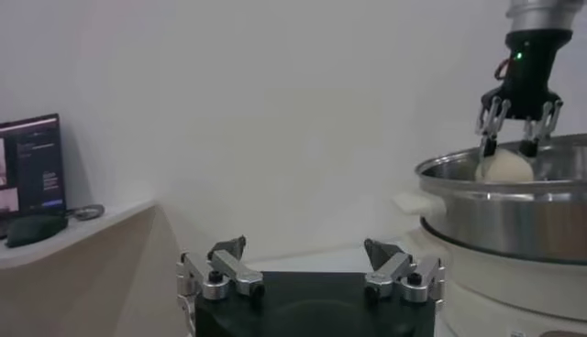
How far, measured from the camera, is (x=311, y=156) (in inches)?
29.05

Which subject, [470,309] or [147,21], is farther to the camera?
[147,21]

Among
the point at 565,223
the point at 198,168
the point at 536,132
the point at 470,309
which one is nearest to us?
the point at 565,223

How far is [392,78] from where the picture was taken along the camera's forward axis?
0.687 m

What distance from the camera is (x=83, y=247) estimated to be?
0.861 m

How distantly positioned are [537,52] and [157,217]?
853mm

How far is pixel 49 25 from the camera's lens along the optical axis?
78.2 centimetres

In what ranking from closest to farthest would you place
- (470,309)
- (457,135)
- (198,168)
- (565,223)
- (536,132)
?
1. (565,223)
2. (470,309)
3. (536,132)
4. (457,135)
5. (198,168)

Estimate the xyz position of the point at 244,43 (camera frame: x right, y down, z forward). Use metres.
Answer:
(-0.121, -0.303, 0.722)

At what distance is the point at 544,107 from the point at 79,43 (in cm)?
99.7

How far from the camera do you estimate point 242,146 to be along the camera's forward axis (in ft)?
2.483

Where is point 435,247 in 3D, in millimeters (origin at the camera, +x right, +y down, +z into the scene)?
(171, 95, 367)

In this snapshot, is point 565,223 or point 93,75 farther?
point 93,75

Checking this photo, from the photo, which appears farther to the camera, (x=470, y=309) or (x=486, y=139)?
(x=486, y=139)

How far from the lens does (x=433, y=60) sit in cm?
66.8

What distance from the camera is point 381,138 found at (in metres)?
0.709

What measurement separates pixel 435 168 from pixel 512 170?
0.101 meters

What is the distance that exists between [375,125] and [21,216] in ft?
3.132

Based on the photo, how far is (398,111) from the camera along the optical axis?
27.31 inches

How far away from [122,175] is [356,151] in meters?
0.625

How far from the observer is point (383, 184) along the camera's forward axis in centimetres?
72.5

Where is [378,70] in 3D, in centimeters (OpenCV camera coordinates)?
(19.1, -22.8, 68.9)

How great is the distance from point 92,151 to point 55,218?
29.9 cm
